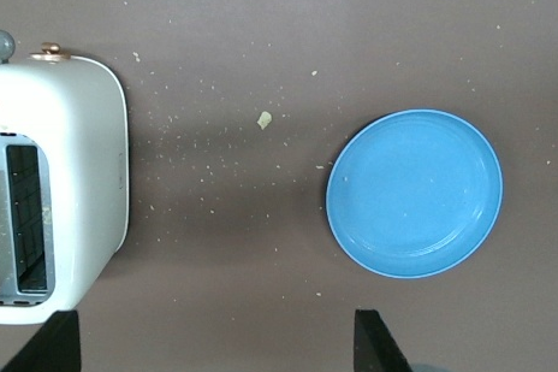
<question>Determine whether the toaster at (x=89, y=152) or the blue plate at (x=415, y=193) is closer to the camera.</question>
<answer>The toaster is the nearer one.</answer>
<question>Can I get the width of the blue plate at (x=415, y=193)?</question>
<answer>That'd be about 7.8 in.</answer>
